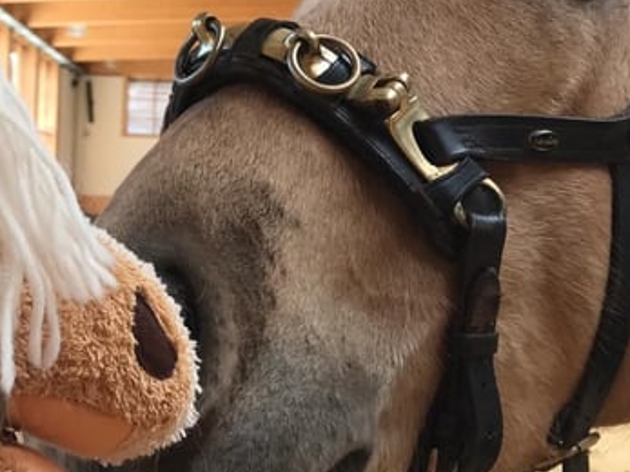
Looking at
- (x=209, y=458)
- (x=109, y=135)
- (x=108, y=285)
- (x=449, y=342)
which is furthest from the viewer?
(x=109, y=135)

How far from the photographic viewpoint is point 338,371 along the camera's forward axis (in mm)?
977

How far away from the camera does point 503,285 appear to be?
3.66ft

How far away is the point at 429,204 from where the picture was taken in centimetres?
104

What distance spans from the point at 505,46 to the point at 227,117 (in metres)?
0.33

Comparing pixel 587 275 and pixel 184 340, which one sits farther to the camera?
pixel 587 275

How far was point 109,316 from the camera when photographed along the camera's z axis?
0.64 meters

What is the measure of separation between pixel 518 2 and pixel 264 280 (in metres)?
0.47

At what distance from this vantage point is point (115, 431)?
655 mm

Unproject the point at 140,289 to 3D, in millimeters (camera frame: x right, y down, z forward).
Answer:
(-117, 36, 680)

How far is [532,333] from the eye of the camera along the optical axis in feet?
3.78

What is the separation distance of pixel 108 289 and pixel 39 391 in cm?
7

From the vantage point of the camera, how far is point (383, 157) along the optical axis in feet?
3.38

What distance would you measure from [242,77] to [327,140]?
0.41 ft

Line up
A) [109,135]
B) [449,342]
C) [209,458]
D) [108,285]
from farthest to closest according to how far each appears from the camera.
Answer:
[109,135]
[449,342]
[209,458]
[108,285]

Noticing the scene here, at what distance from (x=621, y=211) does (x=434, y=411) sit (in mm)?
323

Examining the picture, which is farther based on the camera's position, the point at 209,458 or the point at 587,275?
the point at 587,275

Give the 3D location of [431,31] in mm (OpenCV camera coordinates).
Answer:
(129, -228, 1142)

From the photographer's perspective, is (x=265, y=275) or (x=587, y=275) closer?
(x=265, y=275)

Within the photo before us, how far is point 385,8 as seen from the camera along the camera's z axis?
115cm

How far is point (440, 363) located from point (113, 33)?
58.9ft

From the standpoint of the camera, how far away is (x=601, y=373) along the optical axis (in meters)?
1.21

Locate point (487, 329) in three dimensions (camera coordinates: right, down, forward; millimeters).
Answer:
(175, 94, 1076)
